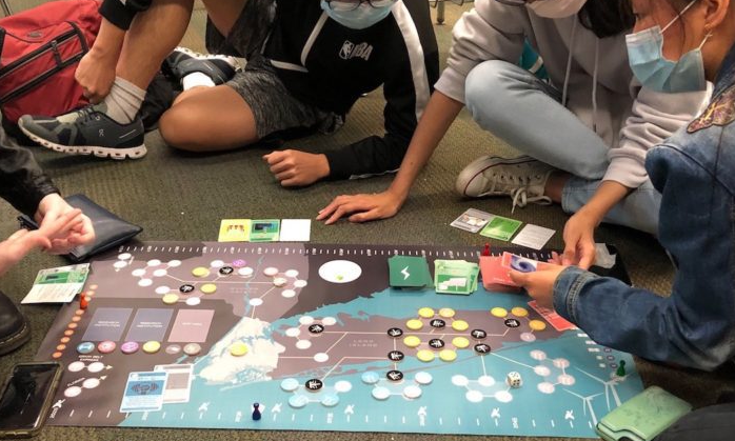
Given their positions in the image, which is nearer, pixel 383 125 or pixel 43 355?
pixel 43 355

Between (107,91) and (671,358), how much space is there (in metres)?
1.36

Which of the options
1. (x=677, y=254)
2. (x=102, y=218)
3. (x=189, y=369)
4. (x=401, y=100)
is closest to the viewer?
(x=677, y=254)

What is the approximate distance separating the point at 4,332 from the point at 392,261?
63 centimetres

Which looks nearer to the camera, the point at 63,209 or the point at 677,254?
the point at 677,254

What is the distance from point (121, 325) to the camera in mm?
1233

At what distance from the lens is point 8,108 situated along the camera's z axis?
1.85m

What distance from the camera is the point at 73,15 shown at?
77.6 inches

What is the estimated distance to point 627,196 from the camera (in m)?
1.47

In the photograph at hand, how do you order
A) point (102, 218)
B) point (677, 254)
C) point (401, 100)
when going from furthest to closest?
point (401, 100), point (102, 218), point (677, 254)

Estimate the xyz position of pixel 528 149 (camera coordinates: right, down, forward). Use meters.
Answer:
(0.32, -0.14, 1.60)

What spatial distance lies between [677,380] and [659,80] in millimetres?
438

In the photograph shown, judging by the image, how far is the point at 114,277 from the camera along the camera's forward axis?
4.44 ft

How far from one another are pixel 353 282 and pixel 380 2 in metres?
0.56

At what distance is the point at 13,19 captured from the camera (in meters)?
1.93

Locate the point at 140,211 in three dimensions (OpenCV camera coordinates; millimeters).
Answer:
(-464, -20, 1614)

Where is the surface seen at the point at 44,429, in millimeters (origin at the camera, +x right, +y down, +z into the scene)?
(-427, 276, 1055)

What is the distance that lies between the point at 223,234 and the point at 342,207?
0.78ft

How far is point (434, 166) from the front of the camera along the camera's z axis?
1.84 m

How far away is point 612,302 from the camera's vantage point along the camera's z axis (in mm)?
1112

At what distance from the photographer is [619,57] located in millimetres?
1473

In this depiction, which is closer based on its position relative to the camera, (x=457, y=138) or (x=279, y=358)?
(x=279, y=358)

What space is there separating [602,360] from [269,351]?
493 millimetres
